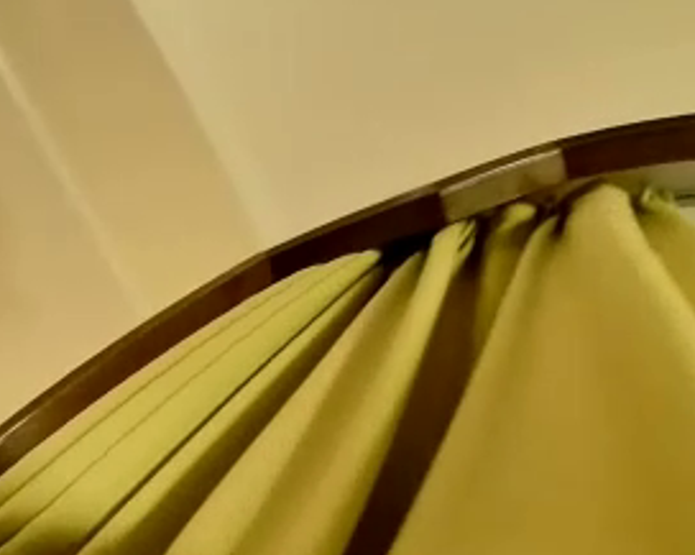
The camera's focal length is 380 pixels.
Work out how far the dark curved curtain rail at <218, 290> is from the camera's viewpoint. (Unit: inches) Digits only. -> 24.9
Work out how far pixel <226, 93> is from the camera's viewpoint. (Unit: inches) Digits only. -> 59.7
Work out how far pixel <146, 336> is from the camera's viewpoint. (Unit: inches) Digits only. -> 19.7
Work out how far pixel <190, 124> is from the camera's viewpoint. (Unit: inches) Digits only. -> 59.0
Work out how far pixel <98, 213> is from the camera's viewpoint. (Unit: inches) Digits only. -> 42.1
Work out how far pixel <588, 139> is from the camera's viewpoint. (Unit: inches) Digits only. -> 23.6
